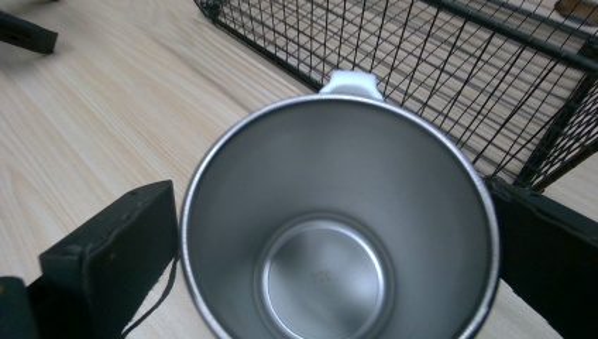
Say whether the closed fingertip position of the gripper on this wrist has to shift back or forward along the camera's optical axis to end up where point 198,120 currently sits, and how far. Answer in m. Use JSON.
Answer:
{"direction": "forward", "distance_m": 0.123}

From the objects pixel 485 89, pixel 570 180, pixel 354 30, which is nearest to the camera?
pixel 570 180

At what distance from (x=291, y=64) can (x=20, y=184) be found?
0.214 meters

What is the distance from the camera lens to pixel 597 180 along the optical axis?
198 mm

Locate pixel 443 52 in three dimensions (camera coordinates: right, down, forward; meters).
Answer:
(0.125, -0.100, 0.262)

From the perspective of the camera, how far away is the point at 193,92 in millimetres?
252

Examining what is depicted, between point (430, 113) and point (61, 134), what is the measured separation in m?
0.281

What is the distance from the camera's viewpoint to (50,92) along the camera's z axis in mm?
256

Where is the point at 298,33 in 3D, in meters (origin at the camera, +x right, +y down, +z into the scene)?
(0.000, -0.118, 0.265)

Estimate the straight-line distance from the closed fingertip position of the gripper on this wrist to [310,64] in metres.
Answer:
0.170

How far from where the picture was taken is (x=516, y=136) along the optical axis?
0.710ft

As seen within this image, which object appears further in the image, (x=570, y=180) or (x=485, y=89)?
(x=485, y=89)

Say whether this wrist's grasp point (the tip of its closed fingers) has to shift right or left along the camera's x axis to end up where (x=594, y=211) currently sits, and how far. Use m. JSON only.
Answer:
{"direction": "right", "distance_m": 0.172}

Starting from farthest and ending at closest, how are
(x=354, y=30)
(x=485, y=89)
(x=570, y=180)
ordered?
(x=354, y=30) → (x=485, y=89) → (x=570, y=180)

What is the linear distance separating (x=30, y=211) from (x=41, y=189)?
1.6 cm

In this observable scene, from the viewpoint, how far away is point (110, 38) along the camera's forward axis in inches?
11.60

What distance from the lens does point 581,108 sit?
22.2cm

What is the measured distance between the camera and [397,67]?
0.839 feet

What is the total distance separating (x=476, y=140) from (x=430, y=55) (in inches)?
3.52

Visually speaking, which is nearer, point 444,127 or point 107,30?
point 444,127

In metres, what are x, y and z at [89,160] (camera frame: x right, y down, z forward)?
(-0.150, -0.006, 0.219)

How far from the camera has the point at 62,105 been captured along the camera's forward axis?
249 mm

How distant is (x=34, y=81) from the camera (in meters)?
0.264

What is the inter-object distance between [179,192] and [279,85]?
0.116 metres

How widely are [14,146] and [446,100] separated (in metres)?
0.327

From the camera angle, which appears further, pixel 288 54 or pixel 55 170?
pixel 288 54

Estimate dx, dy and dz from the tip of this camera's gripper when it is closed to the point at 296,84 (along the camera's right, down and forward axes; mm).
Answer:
(-10, -77, 140)
